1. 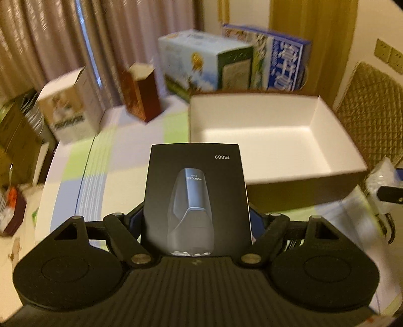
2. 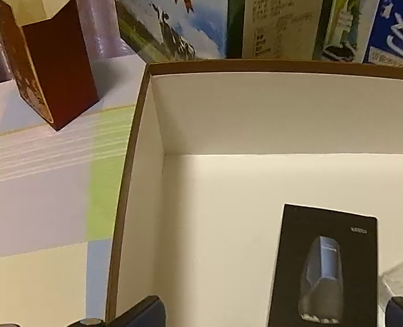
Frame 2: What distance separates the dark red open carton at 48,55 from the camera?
Roughly 36.9 cm from the viewpoint.

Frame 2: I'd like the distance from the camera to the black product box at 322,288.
About 25.2 cm.

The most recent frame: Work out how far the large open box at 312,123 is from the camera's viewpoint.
Estimated at 35.3 cm.

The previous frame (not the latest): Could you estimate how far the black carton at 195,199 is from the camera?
Around 12.2 cm.

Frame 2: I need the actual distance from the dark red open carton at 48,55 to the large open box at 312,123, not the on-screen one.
My estimate is 27.5 cm.

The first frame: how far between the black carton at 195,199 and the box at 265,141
The distance is about 37.7 cm.

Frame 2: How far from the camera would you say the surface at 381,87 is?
I'd say 31.4 cm.

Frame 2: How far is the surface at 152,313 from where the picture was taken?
Around 12.5 cm.

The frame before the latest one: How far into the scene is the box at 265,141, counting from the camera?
It's roughly 44.9 cm from the lens.

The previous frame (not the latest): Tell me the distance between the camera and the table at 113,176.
Depth: 40.9 cm.

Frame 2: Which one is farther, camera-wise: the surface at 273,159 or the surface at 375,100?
The surface at 273,159 lies farther out.

